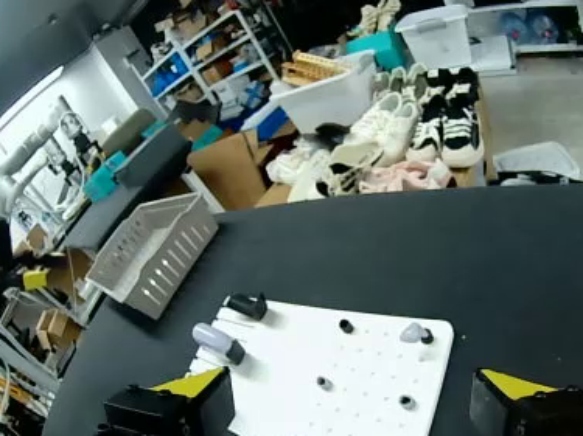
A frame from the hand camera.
Operator: closest to cam between the board seen at (339, 399) and the case seen at (218, 340)? Format: JSON
Robot: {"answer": "board"}
Operator: I want to know how far the spot at pixel (311, 384) is from the camera. Use metres. Format: JSON
Robot: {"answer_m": 0.276}
Operator: camera distance: the spot at pixel (238, 185) less than the spot at pixel (171, 363)? Format: JSON
Robot: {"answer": false}
Operator: Tell me the distance from the viewpoint to the spot at pixel (577, 408). Use metres. Format: JSON
Robot: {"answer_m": 0.046}
Operator: Does the spot at pixel (246, 98) fall at a range of less than 2.3 m from the camera? Format: JSON
Robot: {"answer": false}
Operator: How far does the camera sit from the spot at pixel (310, 177) in metres? Format: JSON
Robot: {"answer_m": 1.019}
Operator: Say how far the case seen at (218, 340) is from the spot at pixel (310, 177). Use metres. Format: JSON
Robot: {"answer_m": 0.757}
